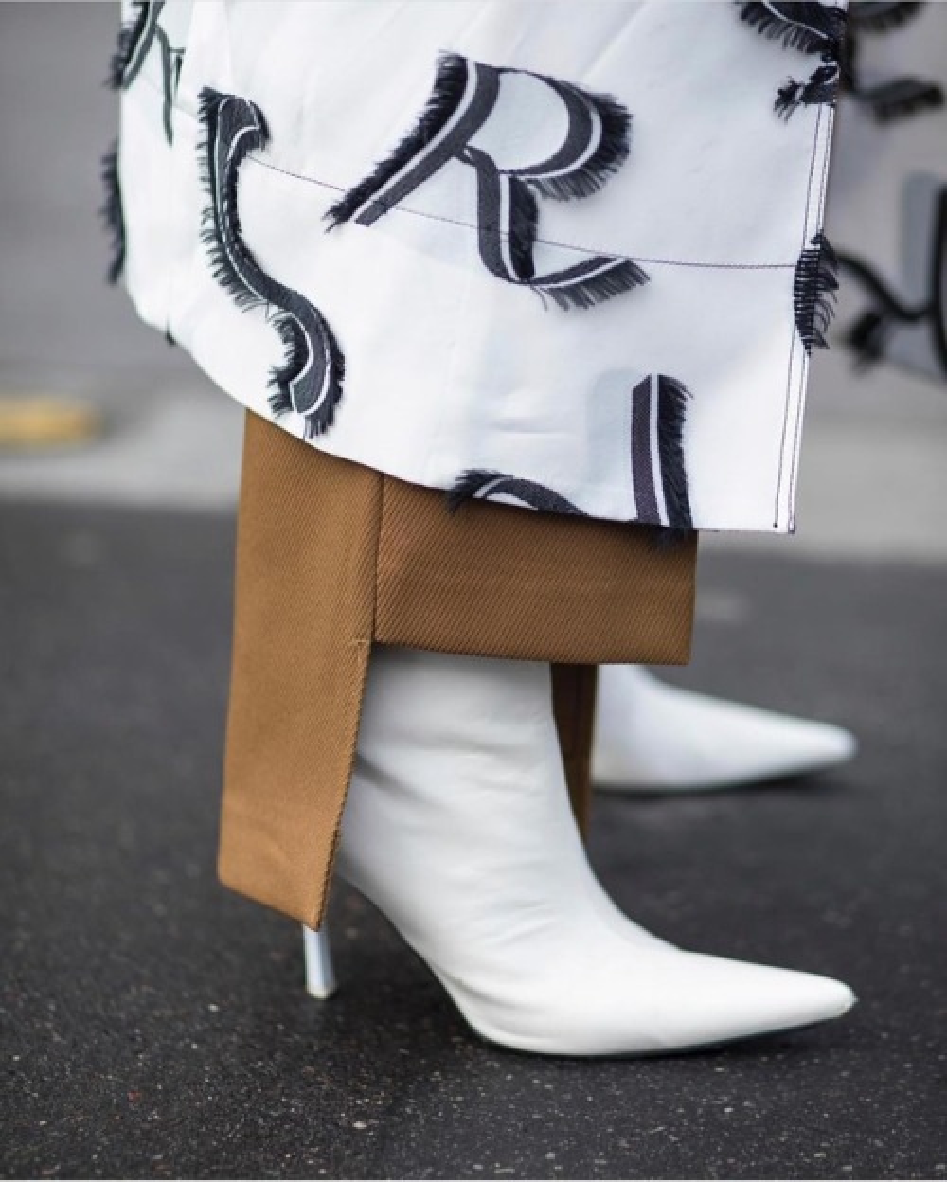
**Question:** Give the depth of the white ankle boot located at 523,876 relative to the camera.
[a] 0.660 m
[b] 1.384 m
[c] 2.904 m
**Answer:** [b]

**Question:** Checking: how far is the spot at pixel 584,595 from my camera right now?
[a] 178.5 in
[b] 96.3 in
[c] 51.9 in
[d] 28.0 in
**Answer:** [c]

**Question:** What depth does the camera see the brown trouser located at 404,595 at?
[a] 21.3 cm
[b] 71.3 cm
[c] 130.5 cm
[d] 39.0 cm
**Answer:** [c]

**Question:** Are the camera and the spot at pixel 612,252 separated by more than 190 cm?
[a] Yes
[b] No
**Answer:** [b]

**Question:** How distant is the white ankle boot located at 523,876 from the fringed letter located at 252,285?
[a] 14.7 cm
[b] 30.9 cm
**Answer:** [b]

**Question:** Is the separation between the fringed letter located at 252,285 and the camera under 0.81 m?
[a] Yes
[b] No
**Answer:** [b]

